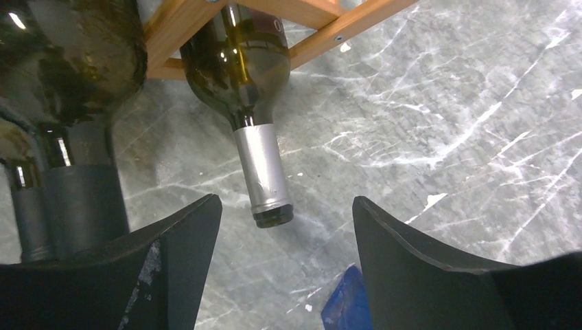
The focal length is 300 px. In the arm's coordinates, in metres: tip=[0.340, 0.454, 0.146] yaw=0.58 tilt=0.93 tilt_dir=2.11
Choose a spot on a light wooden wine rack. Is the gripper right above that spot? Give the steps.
Light wooden wine rack: pixel (180, 17)
Going straight down, the gripper lands at: (284, 196)
Offset right in the image ≈ -0.051 m
Offset up in the image ≈ 0.091 m
Image right, in the arm's axes = (cos(yaw), sin(yaw)) = (cos(0.58), sin(0.58)) = (0.836, 0.548)
Image up, in the arm's axes = (-sin(yaw), cos(yaw)) = (-0.548, 0.836)
Move = offset right × image right + offset up × image up = -0.051 × (0.836, 0.548) + 0.091 × (-0.548, 0.836) = (-0.093, 0.048) m
New position = tip + move = (0.340, 0.454) + (-0.093, 0.048) = (0.247, 0.502) m
Distance to move = √((-0.093)² + 0.048²) = 0.105 m
Lined up (within 0.02 m)? 0.105 ≥ 0.02, so no
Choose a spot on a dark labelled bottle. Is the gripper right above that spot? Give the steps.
Dark labelled bottle: pixel (17, 156)
Going straight down, the gripper lands at: (284, 196)
Offset right in the image ≈ -0.172 m
Offset up in the image ≈ 0.026 m
Image right, in the arm's axes = (cos(yaw), sin(yaw)) = (cos(0.58), sin(0.58)) = (0.836, 0.548)
Image up, in the arm's axes = (-sin(yaw), cos(yaw)) = (-0.548, 0.836)
Move = offset right × image right + offset up × image up = -0.172 × (0.836, 0.548) + 0.026 × (-0.548, 0.836) = (-0.158, -0.073) m
New position = tip + move = (0.340, 0.454) + (-0.158, -0.073) = (0.182, 0.381) m
Distance to move = √((-0.158)² + (-0.073)²) = 0.174 m
Lined up (within 0.02 m)? 0.174 ≥ 0.02, so no
